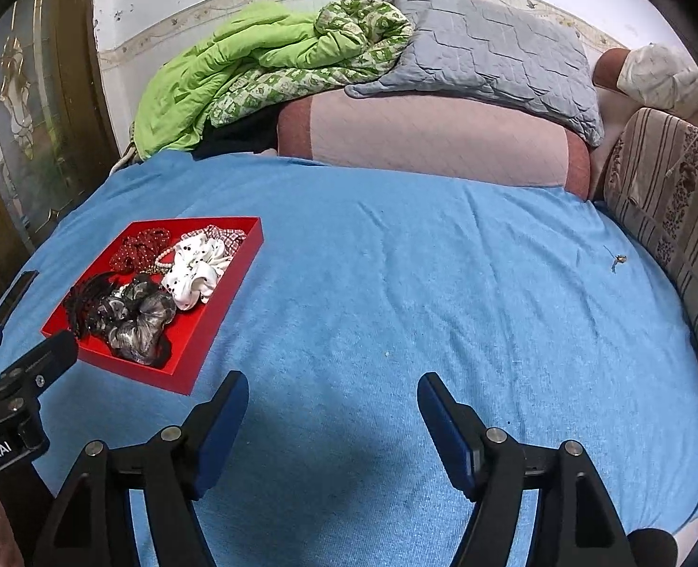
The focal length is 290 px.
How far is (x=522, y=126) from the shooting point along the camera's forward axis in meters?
0.513

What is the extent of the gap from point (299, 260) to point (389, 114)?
1.414ft

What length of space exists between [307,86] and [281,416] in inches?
26.00

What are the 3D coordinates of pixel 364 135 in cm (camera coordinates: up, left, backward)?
(32.8, -3.7, -58.2)

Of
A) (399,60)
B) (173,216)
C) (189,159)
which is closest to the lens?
(173,216)

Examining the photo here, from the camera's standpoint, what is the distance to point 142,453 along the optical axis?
5.5cm

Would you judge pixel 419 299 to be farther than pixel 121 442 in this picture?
Yes

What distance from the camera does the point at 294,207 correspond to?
44.5 cm

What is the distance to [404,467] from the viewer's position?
0.168m

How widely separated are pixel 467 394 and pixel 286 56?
743 mm

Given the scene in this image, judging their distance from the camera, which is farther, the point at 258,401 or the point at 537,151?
the point at 537,151

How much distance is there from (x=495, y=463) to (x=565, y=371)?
9.44 inches

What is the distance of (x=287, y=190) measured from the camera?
1.640ft

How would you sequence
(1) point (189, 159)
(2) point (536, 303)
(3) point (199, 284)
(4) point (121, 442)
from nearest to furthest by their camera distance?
(4) point (121, 442), (3) point (199, 284), (2) point (536, 303), (1) point (189, 159)

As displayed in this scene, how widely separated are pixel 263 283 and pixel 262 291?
0.051 feet

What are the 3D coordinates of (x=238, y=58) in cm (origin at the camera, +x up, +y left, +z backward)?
(58.5, 27.0, -53.6)

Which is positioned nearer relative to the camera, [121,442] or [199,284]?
[121,442]

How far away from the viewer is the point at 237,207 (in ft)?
1.486

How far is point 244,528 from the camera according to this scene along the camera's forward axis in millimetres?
130

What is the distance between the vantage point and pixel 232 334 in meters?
0.257

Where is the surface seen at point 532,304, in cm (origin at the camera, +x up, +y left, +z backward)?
(-2.2, -21.5, -28.9)

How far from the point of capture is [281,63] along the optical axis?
0.538m

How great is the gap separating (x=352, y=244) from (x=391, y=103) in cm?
40.5
